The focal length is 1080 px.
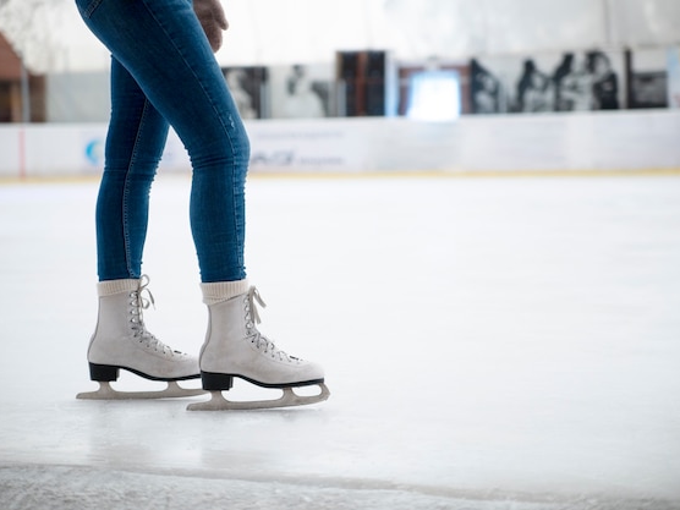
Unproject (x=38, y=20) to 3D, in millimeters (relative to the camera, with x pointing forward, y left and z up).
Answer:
(16589, 4609, 3590)

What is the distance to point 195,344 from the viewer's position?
2681mm

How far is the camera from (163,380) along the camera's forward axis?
202cm

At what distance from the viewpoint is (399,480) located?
1.40m

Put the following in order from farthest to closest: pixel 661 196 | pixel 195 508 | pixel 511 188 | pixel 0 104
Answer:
1. pixel 0 104
2. pixel 511 188
3. pixel 661 196
4. pixel 195 508

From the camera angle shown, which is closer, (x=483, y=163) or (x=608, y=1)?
(x=483, y=163)

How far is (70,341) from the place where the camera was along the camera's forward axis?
2.71m

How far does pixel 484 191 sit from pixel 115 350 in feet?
26.9

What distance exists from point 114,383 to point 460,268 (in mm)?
2356

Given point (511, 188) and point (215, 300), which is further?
point (511, 188)

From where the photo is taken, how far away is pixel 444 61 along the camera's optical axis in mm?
18001

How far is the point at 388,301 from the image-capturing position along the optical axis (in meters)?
3.42

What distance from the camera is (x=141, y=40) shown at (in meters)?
1.71

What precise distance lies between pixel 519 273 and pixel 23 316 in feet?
6.10

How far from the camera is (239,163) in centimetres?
180

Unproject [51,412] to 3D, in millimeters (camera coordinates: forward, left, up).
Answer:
(1870, 496, -272)

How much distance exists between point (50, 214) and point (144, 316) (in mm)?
5026

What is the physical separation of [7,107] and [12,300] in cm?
1369

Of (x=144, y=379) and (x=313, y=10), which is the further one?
(x=313, y=10)

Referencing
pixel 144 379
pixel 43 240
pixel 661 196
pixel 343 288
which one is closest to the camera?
pixel 144 379

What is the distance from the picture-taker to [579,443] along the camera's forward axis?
1605 millimetres

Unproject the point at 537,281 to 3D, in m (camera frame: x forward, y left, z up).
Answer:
(3.82, -0.70, -0.10)

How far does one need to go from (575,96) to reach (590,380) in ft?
51.0
